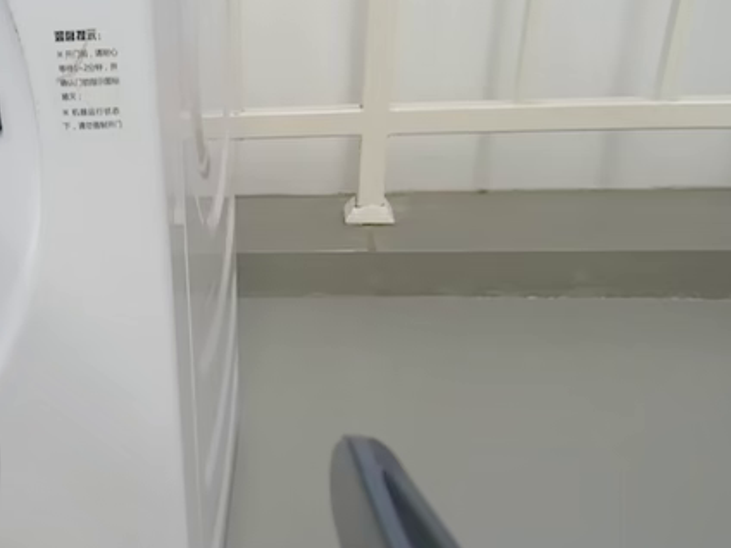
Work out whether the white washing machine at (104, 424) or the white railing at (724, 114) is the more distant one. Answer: white railing
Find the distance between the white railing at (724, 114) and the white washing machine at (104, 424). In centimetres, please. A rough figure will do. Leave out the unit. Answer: 107
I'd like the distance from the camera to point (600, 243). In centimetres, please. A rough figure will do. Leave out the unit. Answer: 126
